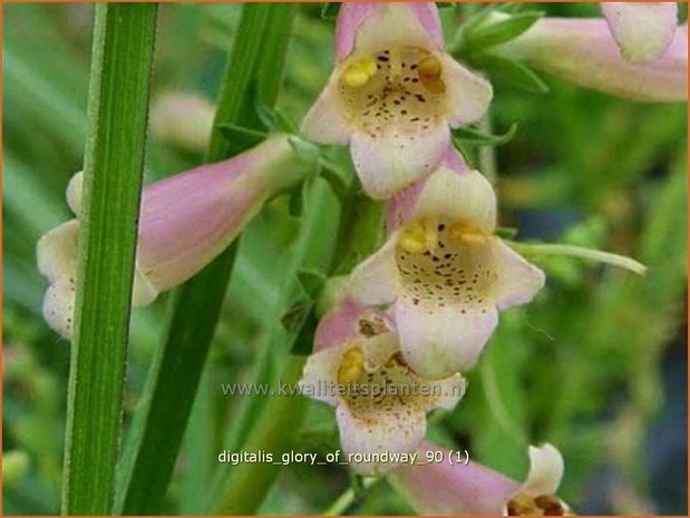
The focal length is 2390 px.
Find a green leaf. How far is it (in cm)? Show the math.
Location: (499, 30)
Endpoints: (465, 44), (543, 13)
Size in the image = sqrt((543 - 465)^2 + (44 - 13)^2) = 84 px
Actual size: about 1.1 cm
Distance from the camera = focal length * actual size / size in the image = 2390 * 1.1 / 84 = 31.3 cm
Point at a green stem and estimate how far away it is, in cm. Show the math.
Location: (293, 406)
Endpoints: (235, 512), (371, 201)
Size in the image = sqrt((371 - 235)^2 + (512 - 201)^2) = 339 px
Actual size: about 4.7 cm
Distance from the camera = focal length * actual size / size in the image = 2390 * 4.7 / 339 = 33.1 cm
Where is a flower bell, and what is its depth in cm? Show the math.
Location: (173, 224)
Endpoints: (44, 300), (300, 157)
Size in the image = sqrt((300 - 44)^2 + (300 - 157)^2) = 293 px
Actual size: about 3.8 cm
Distance from the camera = focal length * actual size / size in the image = 2390 * 3.8 / 293 = 31.0 cm
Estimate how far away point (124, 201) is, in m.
0.273
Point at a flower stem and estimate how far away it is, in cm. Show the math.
Location: (348, 498)
Endpoints: (323, 515), (379, 478)
Size in the image = sqrt((379 - 323)^2 + (515 - 478)^2) = 67 px
Actual size: about 1.0 cm
Distance from the camera = focal length * actual size / size in the image = 2390 * 1.0 / 67 = 35.7 cm
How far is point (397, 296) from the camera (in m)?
0.290
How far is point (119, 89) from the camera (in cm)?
27.0
